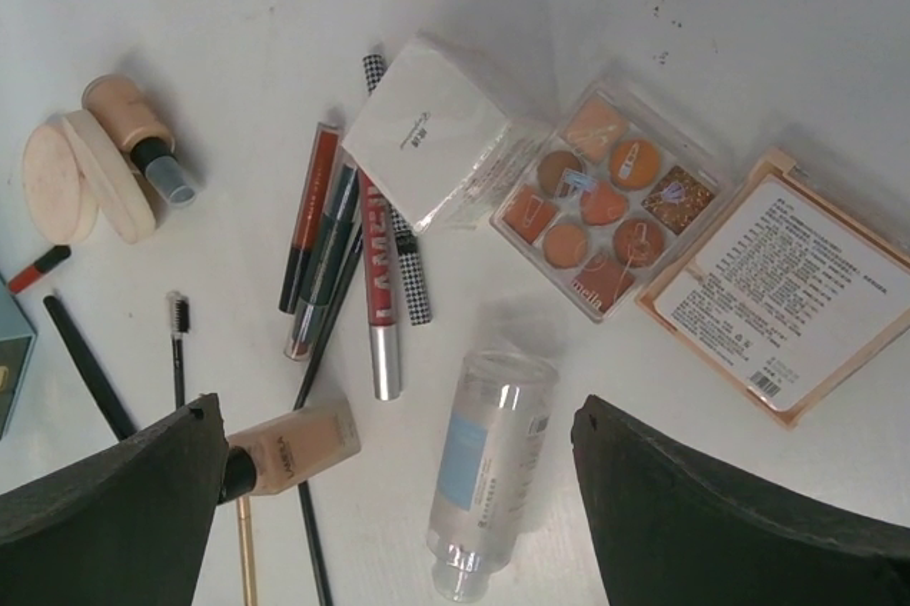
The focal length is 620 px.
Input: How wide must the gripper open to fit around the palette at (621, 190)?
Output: 7.2 centimetres.
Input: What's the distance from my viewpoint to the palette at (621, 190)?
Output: 23.2 centimetres.
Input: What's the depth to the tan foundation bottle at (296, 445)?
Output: 30.8 centimetres.
